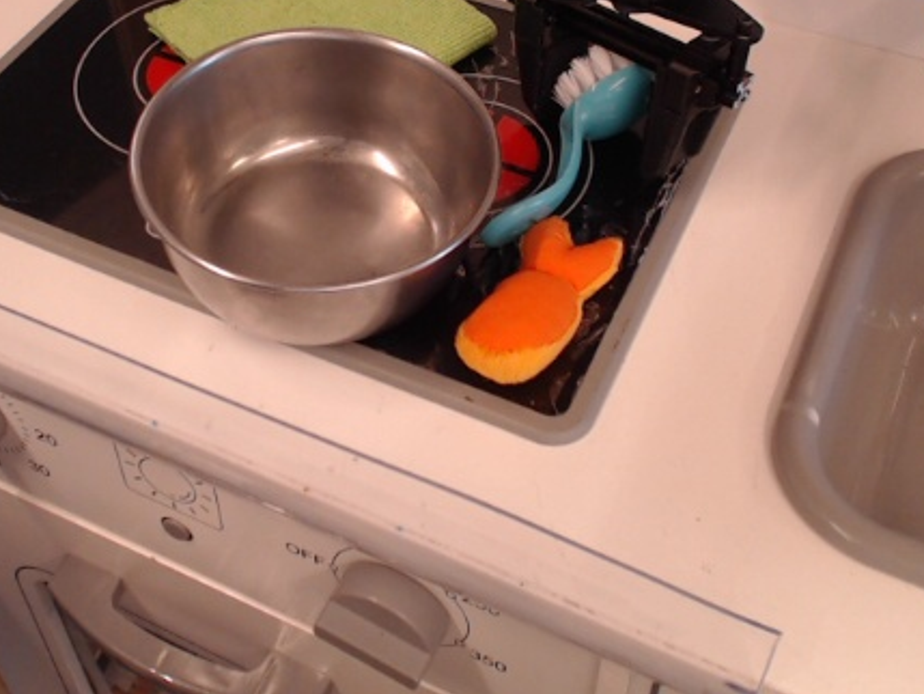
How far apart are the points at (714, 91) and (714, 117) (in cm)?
2.5
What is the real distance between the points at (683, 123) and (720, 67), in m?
0.022
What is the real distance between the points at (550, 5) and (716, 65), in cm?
6.7
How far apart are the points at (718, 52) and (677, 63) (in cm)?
1.4
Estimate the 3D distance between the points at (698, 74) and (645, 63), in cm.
2.9
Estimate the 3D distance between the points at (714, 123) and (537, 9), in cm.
7.5
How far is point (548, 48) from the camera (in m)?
0.482
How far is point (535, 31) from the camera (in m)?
0.476
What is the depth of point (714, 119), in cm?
46.4
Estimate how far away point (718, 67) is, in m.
0.440
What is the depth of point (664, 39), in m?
0.454
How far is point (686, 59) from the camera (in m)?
0.437
